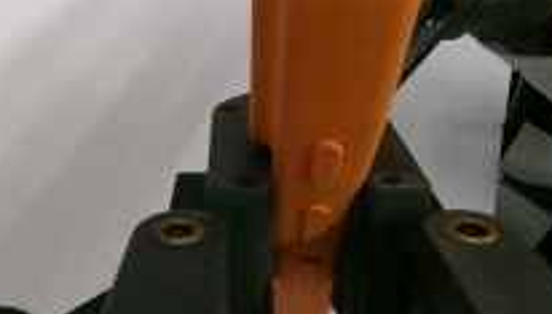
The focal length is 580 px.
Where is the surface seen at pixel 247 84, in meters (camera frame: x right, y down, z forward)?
(-0.015, -0.039, 0.311)

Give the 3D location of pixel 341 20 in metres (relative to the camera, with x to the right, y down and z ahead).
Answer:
(0.007, -0.015, 0.066)

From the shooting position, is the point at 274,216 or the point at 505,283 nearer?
the point at 505,283

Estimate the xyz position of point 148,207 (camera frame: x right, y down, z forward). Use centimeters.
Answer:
(-5.4, 2.1, 24.5)

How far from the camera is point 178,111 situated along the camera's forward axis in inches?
11.01

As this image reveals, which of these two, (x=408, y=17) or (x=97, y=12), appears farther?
(x=97, y=12)

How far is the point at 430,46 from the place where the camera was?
156 mm

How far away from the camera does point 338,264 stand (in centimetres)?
9.6

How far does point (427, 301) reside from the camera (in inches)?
3.08

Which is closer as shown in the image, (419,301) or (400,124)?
(419,301)

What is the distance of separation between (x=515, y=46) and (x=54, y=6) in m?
0.216

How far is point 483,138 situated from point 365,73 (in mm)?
330

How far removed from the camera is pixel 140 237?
74 millimetres

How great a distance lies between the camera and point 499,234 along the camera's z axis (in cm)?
7.6

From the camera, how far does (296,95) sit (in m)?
0.074

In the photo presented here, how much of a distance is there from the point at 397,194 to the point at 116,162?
0.617 feet

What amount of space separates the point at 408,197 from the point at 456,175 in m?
0.276

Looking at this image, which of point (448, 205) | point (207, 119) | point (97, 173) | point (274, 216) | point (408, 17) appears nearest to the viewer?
point (408, 17)

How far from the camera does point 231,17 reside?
1.101 feet

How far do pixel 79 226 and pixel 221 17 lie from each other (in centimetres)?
15.6

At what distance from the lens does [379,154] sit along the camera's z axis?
0.092 m

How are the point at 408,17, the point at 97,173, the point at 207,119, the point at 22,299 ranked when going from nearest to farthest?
the point at 408,17 < the point at 22,299 < the point at 97,173 < the point at 207,119

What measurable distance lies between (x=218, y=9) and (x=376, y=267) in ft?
0.894
